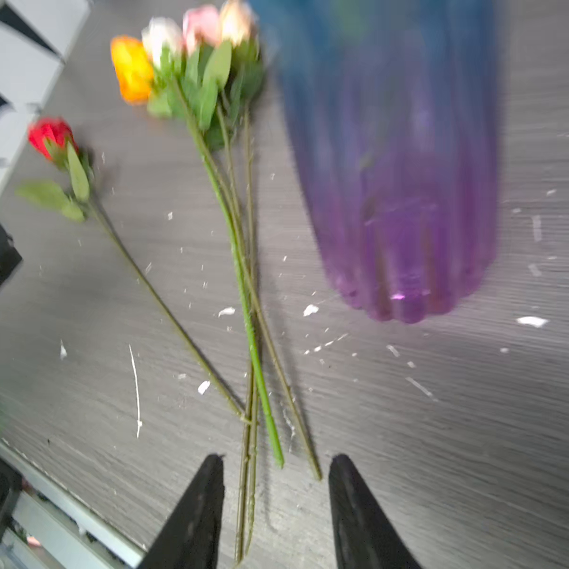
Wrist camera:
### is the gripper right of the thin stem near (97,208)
yes

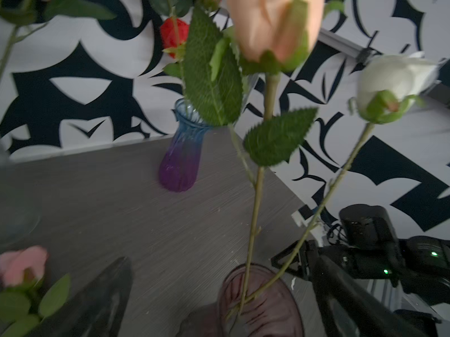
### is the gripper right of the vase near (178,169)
yes

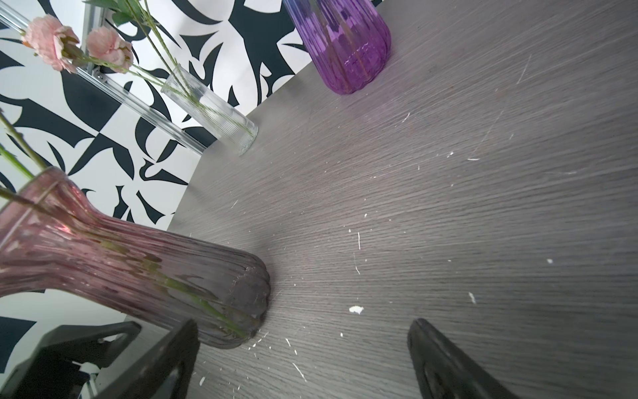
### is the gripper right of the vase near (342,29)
no

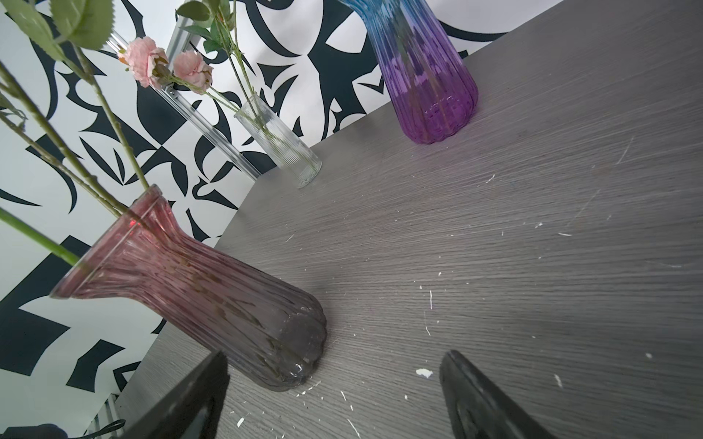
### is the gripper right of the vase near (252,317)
yes

